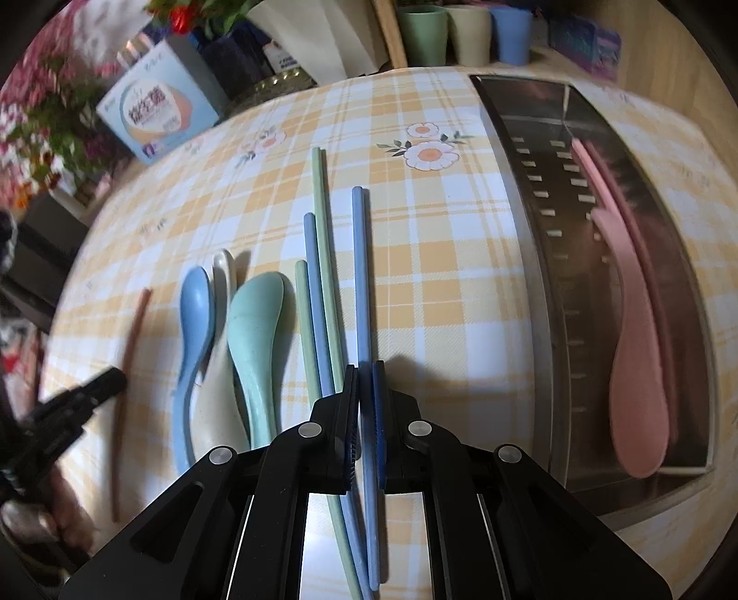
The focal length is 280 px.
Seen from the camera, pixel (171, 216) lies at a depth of 0.251 m.
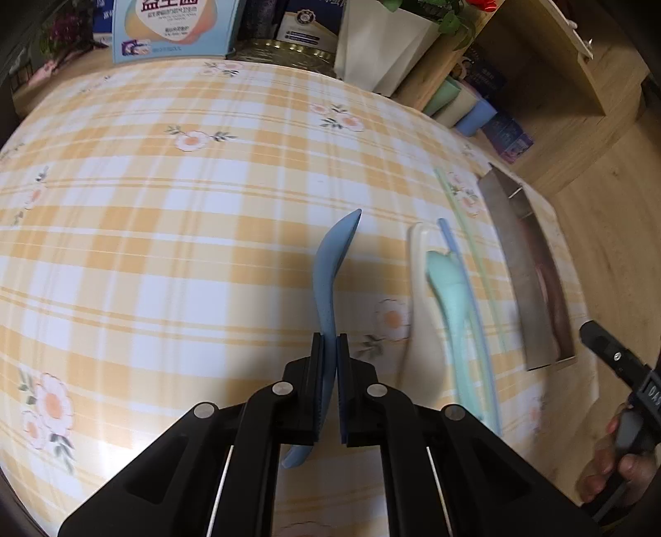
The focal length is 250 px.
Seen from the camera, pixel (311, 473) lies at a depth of 0.109 m.
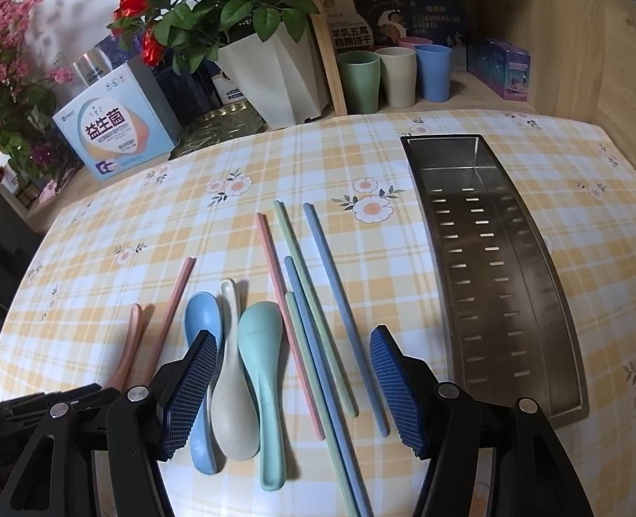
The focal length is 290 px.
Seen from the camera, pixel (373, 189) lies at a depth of 0.300 m.
